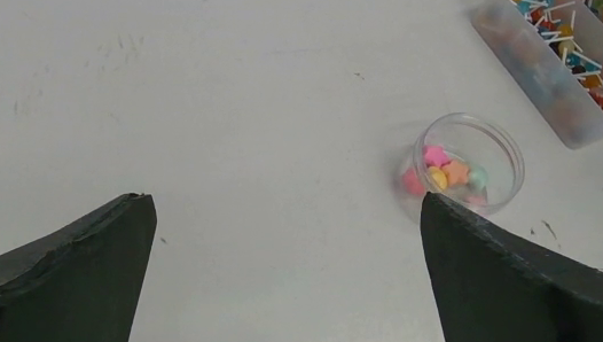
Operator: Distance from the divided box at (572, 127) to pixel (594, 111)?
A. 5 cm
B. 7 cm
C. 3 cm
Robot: C
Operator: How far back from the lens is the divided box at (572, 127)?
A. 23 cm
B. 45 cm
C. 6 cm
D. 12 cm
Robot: B
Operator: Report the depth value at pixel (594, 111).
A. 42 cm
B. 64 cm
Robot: A
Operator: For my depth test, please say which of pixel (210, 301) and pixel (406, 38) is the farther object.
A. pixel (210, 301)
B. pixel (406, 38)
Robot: B
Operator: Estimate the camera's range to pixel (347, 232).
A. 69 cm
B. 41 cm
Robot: B
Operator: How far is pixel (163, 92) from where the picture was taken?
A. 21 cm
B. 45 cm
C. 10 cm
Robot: B
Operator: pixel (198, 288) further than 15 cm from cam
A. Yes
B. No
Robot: A
